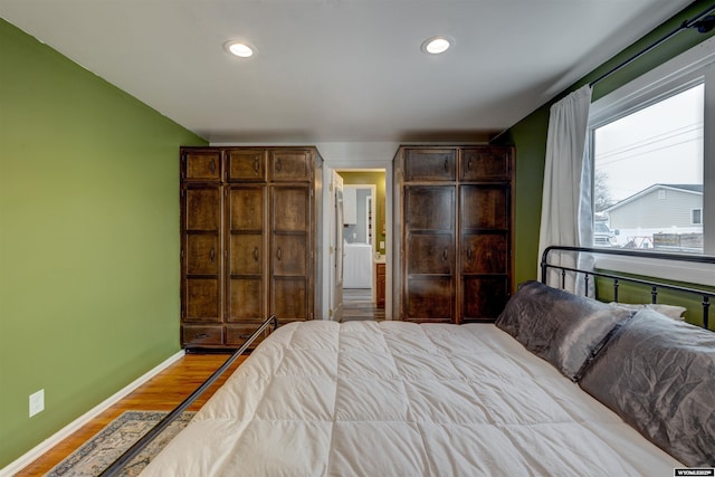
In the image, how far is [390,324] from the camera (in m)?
2.08

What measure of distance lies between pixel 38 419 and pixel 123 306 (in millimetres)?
864

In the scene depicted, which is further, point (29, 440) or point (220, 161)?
point (220, 161)

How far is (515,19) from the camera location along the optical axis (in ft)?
5.16

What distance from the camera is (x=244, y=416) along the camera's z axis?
1.06 metres

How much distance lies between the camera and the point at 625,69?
1844mm

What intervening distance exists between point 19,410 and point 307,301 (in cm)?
210

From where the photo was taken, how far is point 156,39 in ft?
5.75

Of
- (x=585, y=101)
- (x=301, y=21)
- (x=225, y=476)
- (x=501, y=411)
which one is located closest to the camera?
(x=225, y=476)

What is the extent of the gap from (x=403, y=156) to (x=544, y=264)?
1739 millimetres

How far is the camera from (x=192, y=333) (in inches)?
125

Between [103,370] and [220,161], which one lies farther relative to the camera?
[220,161]

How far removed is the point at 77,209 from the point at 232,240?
52.2 inches

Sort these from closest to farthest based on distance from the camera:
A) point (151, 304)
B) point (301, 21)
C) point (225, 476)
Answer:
point (225, 476)
point (301, 21)
point (151, 304)

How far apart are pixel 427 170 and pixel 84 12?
2.83m

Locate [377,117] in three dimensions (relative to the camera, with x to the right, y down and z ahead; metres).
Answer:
(0.20, -1.24, 2.95)

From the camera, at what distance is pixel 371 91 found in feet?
7.83

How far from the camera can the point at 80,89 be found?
2.06 m

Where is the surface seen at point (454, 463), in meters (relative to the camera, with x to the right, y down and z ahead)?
(0.28, 0.65, 0.83)

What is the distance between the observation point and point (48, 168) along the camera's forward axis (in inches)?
72.8

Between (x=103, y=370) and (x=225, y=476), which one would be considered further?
(x=103, y=370)

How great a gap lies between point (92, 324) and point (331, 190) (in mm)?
2714

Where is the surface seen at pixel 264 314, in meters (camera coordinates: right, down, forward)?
(-1.04, 0.84, 3.18)
